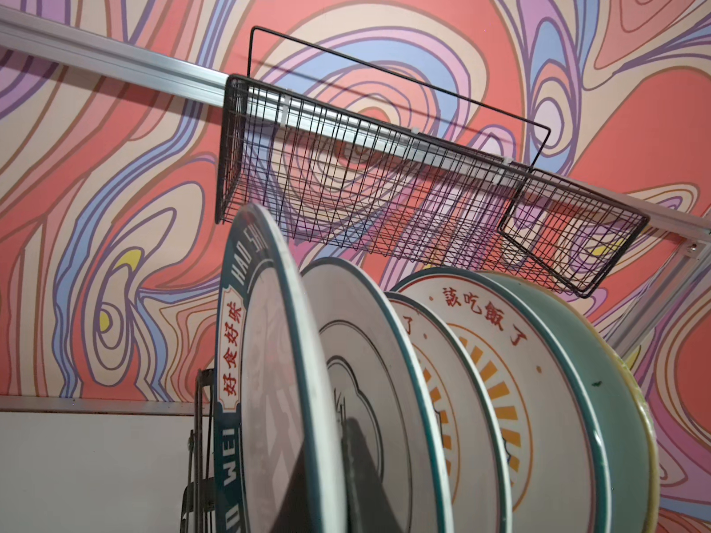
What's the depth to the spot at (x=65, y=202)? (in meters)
It's roughly 0.332 m from the lens.
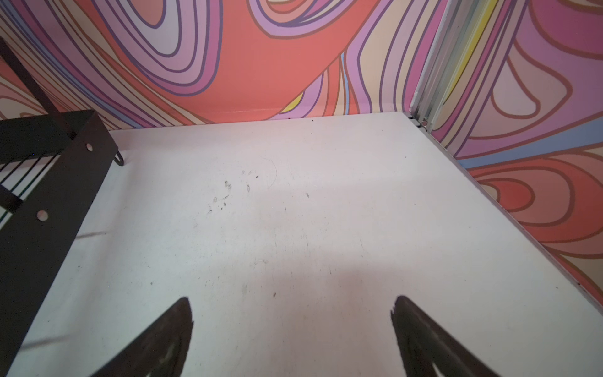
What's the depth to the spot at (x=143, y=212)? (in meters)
It's roughly 0.238 m from the lens.
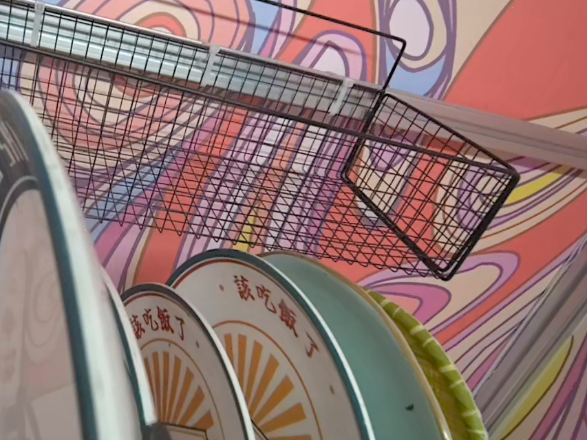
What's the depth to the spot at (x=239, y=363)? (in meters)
It's roughly 0.288 m from the lens.
